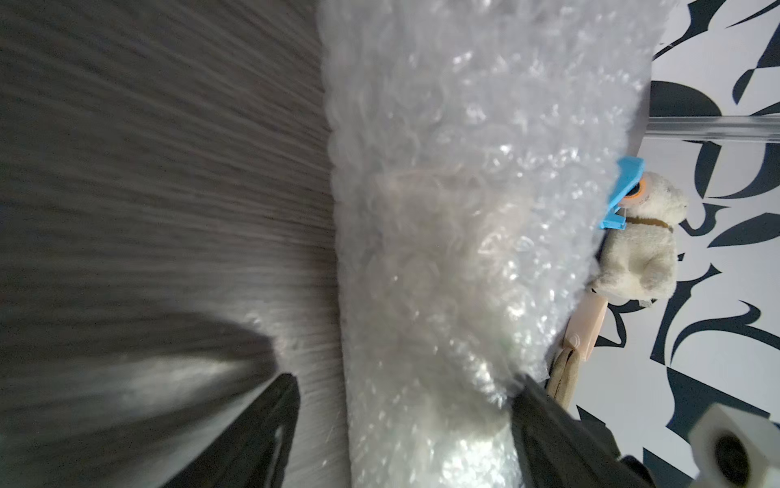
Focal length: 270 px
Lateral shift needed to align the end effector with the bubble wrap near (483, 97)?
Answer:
right by 2.0 cm
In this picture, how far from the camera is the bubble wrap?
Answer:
6.1 cm
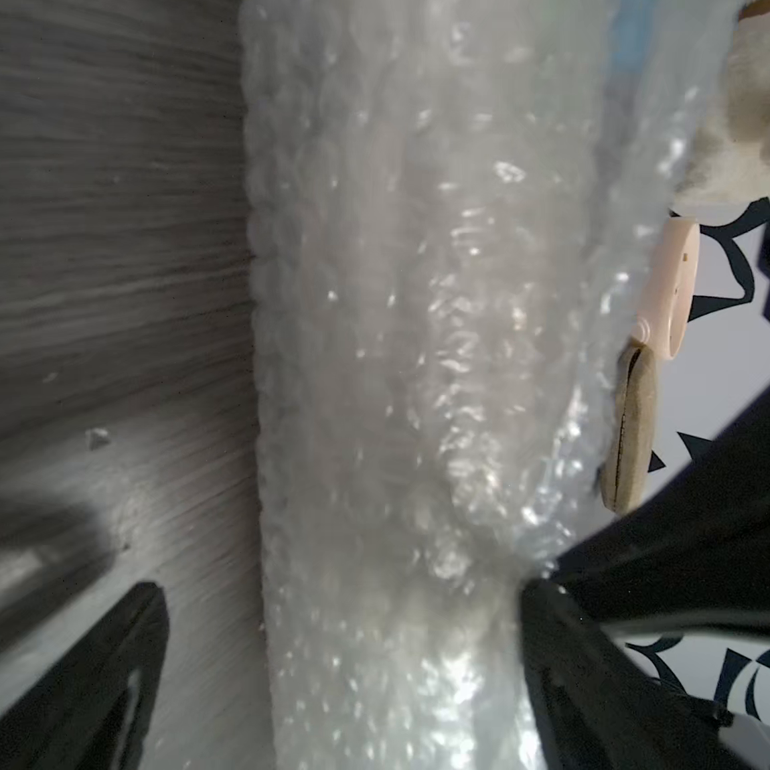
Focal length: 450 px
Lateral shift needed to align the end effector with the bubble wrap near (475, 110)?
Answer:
right by 2.2 cm
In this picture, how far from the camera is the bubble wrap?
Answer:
6.6 cm
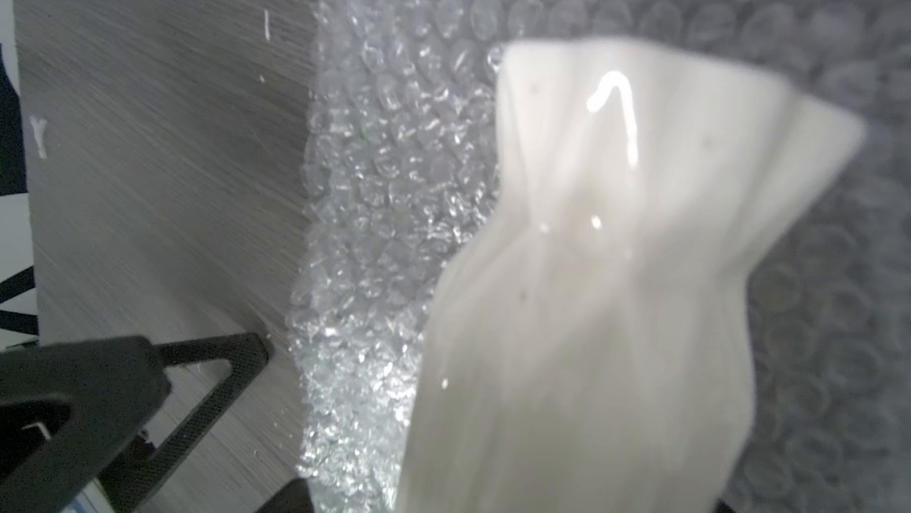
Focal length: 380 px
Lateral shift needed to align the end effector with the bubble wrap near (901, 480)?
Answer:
right by 8.3 cm
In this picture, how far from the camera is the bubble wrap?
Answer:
8.0 cm
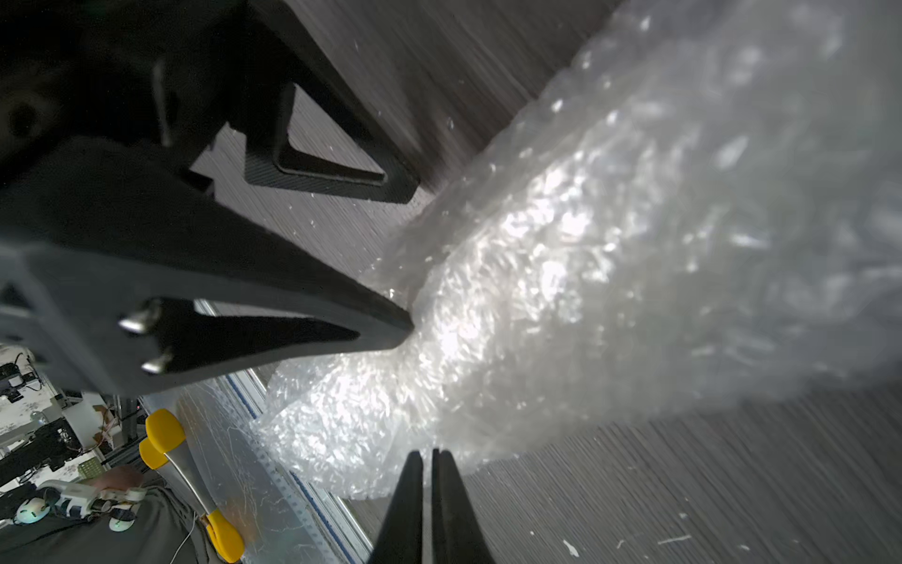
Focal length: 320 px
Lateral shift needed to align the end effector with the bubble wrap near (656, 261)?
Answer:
right by 4.0 cm
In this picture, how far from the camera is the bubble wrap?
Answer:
5.8 cm
